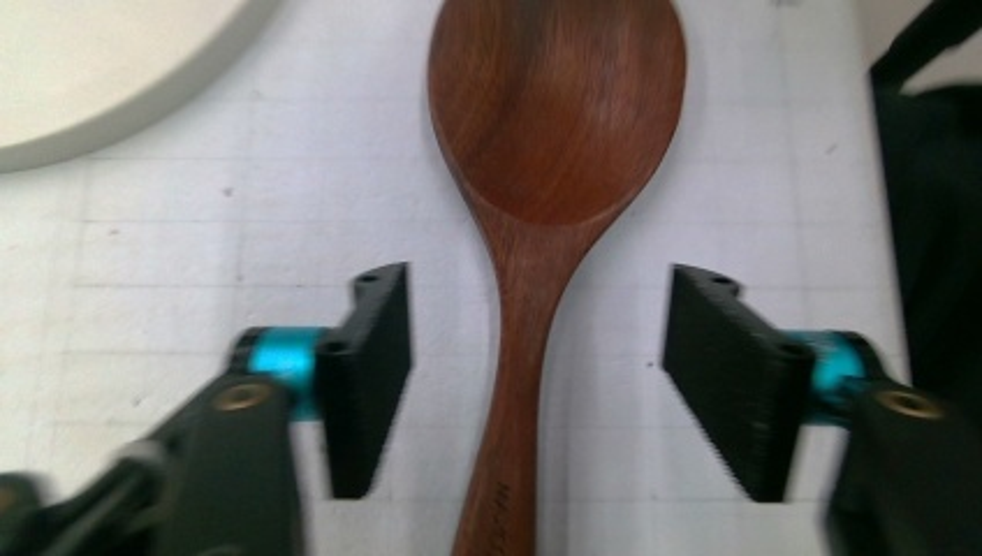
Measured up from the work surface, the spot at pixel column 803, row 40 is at zero inches.
